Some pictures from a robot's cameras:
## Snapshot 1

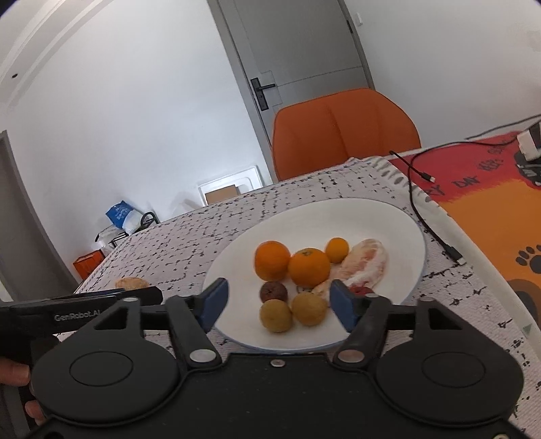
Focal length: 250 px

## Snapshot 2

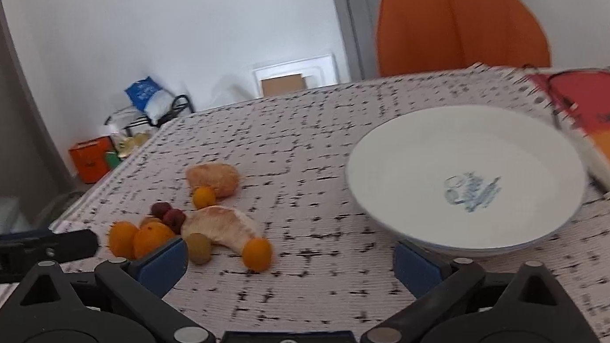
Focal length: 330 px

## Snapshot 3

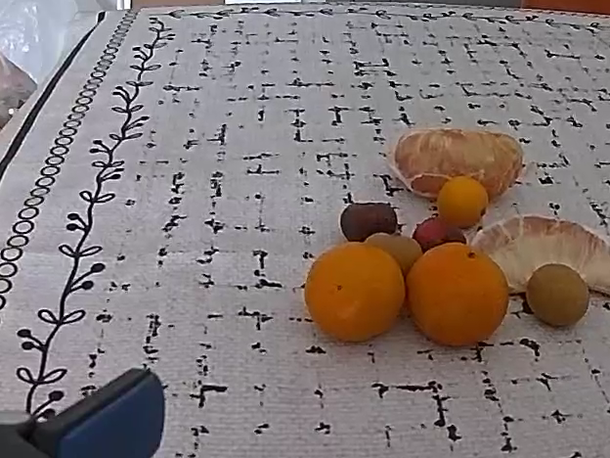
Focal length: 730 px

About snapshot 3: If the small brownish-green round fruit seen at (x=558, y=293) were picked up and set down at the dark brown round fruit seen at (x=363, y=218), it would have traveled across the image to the left.
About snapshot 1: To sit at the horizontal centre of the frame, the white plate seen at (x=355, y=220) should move left.
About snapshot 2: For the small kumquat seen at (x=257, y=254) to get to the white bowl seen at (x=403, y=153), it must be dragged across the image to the right.
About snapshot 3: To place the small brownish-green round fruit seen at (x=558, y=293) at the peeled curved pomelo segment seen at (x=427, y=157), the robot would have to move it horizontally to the left in the image.
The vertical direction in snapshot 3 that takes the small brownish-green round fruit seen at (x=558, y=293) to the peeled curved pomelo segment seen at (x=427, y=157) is up.
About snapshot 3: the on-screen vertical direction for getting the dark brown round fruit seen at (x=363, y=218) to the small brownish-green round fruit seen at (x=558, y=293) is down
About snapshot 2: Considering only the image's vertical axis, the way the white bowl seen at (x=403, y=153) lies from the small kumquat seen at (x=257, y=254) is up.
